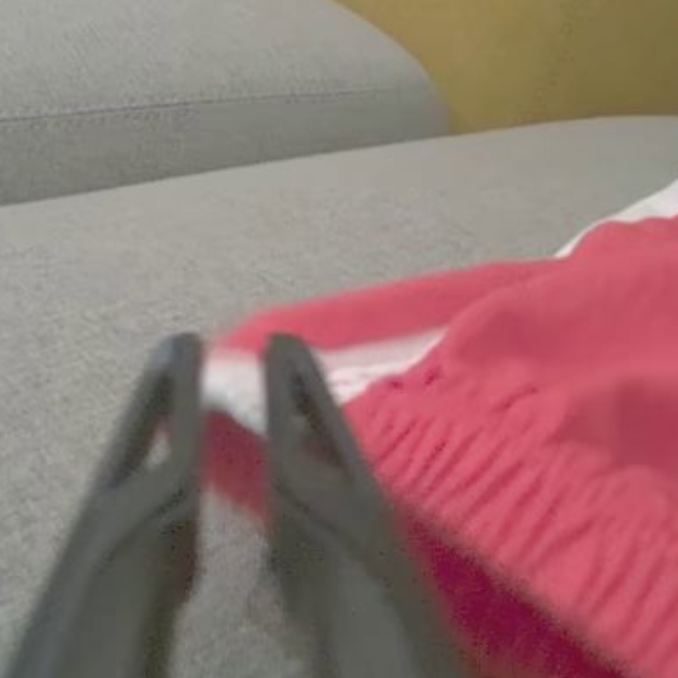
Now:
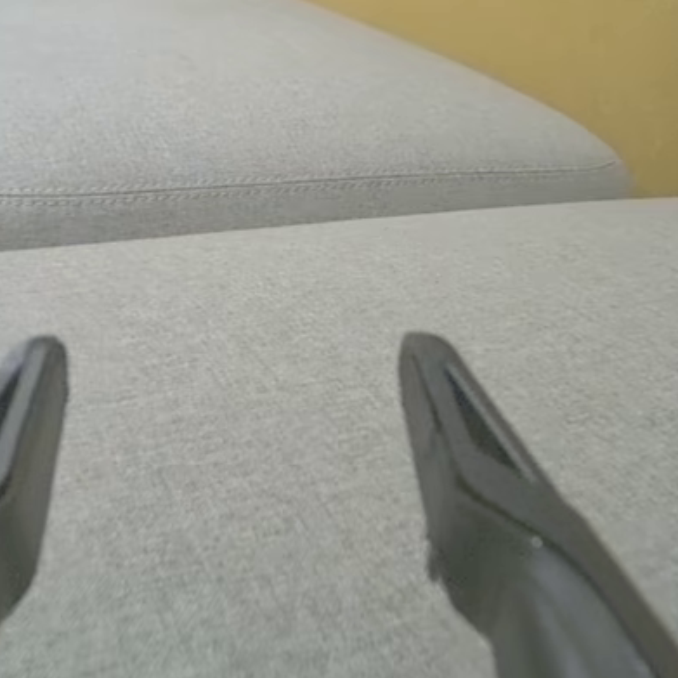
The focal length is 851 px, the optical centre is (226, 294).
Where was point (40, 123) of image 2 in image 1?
out of view
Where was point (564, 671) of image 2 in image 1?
on the gripper
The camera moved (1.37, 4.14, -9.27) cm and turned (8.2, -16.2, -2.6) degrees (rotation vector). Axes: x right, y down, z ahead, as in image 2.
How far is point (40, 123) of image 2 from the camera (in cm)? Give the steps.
Same point in image 1: out of view, so can't triangulate
Estimated depth ≈ 52.7 cm
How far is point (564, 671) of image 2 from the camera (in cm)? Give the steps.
Same point in image 1: it moves with the camera, so can't triangulate
Estimated depth ≈ 7.0 cm
